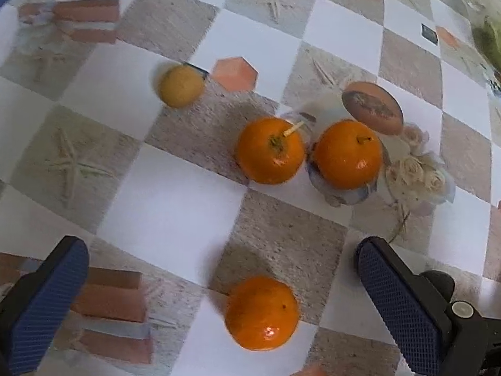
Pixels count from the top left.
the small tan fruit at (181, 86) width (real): 3 centimetres.
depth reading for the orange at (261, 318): 13 centimetres.
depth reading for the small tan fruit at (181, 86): 18 centimetres.
